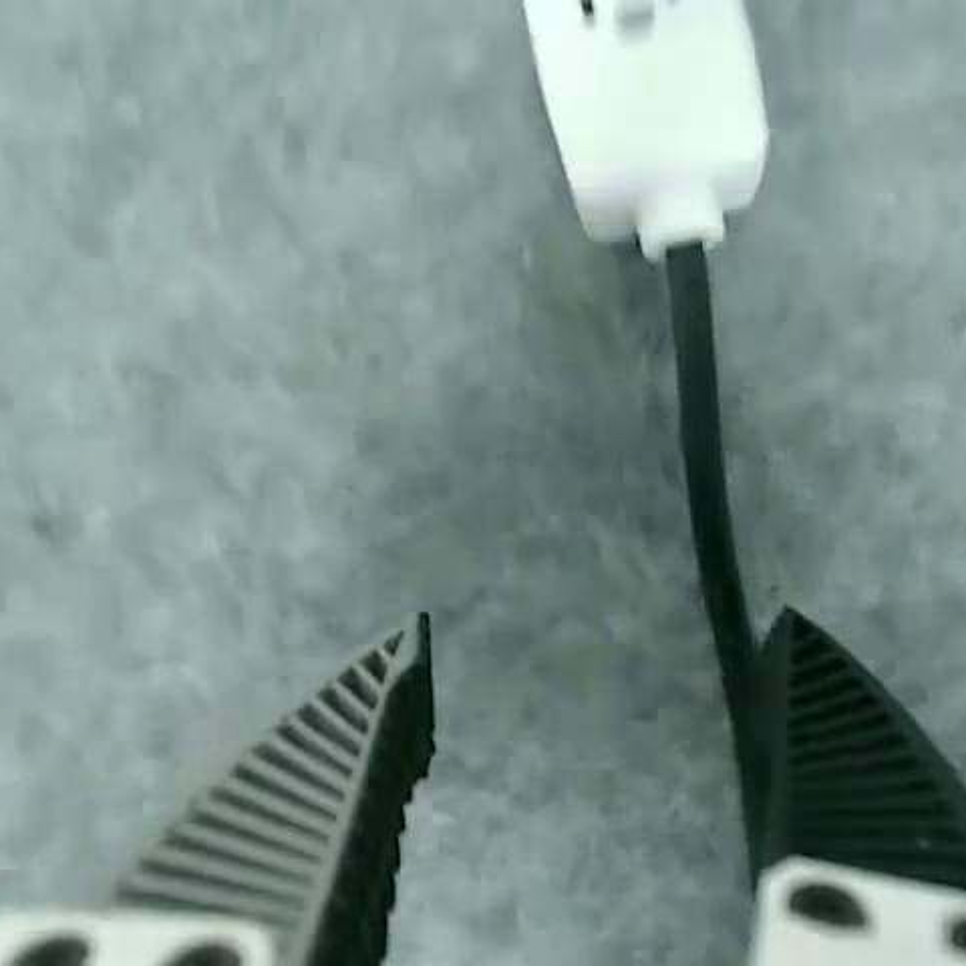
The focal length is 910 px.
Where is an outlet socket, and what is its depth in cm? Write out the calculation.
Position in the image: (651, 121)
Edge pixels: (553, 138), (762, 96)
Size in pixels = sqrt((762 - 553)**2 + (138 - 96)**2) = 213 px
Actual size ~ 2.9 cm
Distance from the camera = focal length * actual size / size in pixels = 910 * 2.9 / 213 = 12.4 cm
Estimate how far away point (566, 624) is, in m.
0.144
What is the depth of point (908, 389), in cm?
14.0
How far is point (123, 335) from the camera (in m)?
0.167
